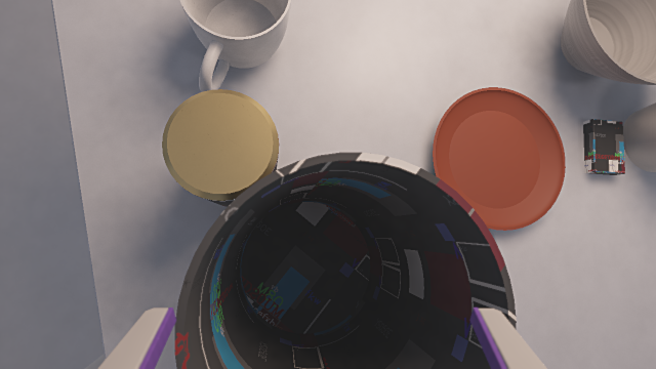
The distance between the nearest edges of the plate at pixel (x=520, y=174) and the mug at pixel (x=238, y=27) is 17 centimetres.
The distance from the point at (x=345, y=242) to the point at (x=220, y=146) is 16 centimetres.
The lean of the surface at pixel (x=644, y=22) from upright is 33°.
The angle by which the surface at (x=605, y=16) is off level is 53°.
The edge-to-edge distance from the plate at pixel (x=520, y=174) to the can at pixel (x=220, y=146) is 15 centimetres.
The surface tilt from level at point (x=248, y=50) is 88°.
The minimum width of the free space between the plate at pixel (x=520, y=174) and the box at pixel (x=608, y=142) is 3 centimetres.
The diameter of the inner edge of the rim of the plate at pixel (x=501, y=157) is 14 centimetres.
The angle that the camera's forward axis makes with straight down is 11°.
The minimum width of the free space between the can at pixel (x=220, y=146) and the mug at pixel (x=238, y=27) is 2 centimetres.
